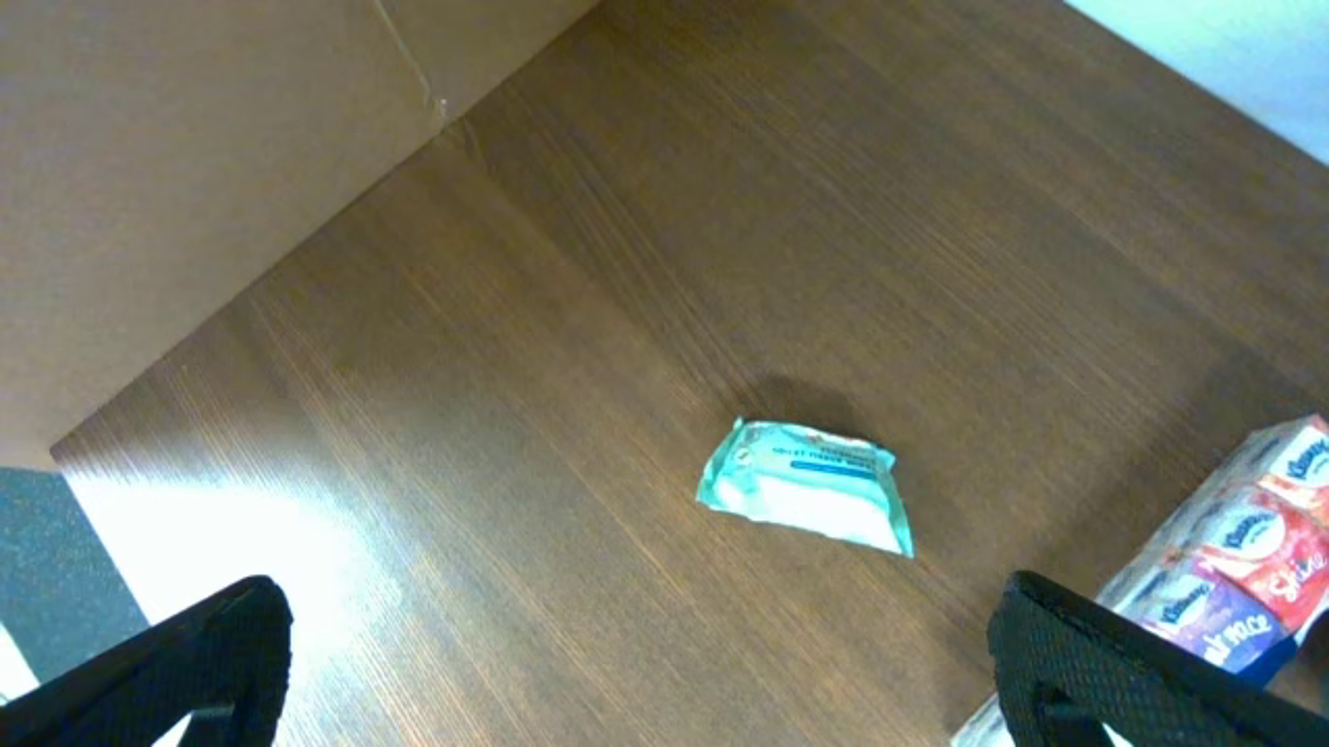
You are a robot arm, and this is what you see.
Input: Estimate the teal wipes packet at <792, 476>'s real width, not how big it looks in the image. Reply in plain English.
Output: From the image, the width of the teal wipes packet at <792, 476> is estimated at 5.9 centimeters.
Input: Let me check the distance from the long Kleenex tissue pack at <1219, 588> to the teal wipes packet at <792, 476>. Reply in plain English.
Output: The distance from the long Kleenex tissue pack at <1219, 588> to the teal wipes packet at <792, 476> is 22.2 centimeters.
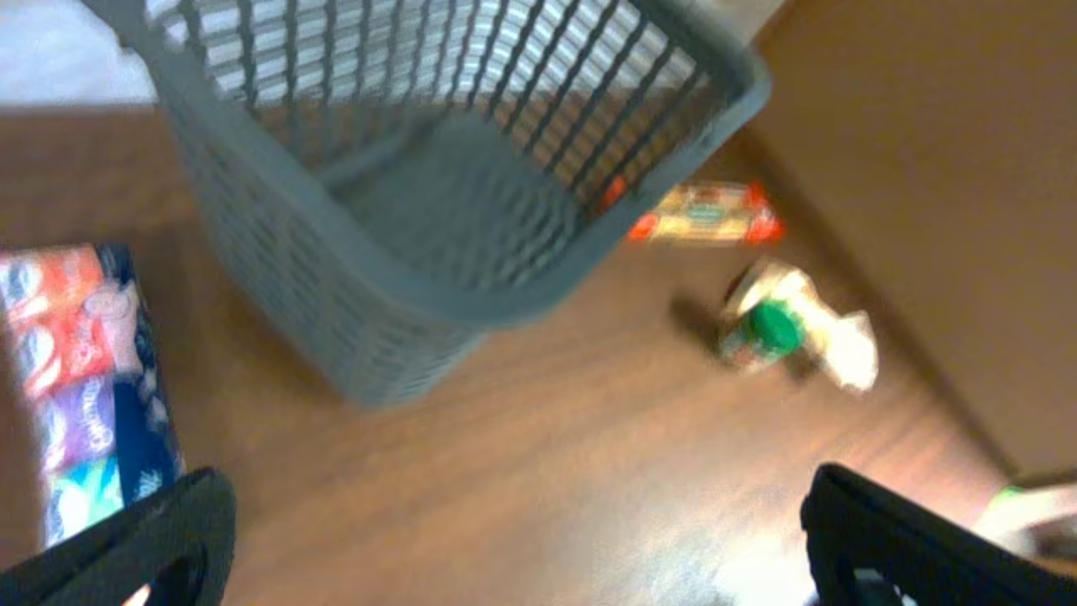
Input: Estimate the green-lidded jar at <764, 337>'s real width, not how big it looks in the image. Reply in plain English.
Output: From the image, the width of the green-lidded jar at <764, 337> is estimated at 6.2 centimeters.
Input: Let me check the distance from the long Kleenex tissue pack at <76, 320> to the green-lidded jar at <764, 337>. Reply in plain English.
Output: The distance from the long Kleenex tissue pack at <76, 320> to the green-lidded jar at <764, 337> is 61.5 centimeters.
